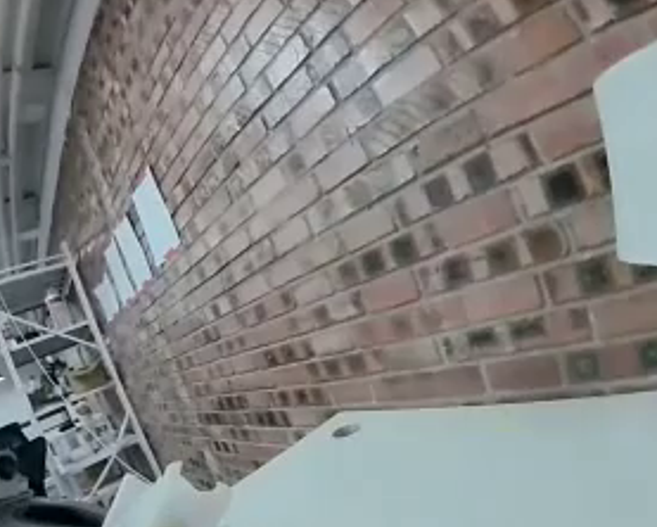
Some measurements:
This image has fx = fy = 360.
The camera is separated from the point at (238, 468) by 119.0cm.
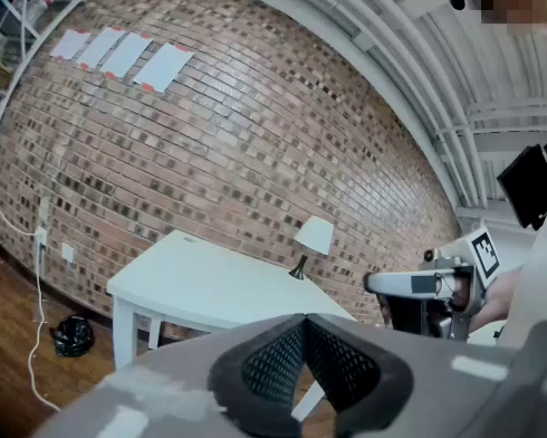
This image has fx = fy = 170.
The camera is separated from the point at (396, 112) by 117.0cm.
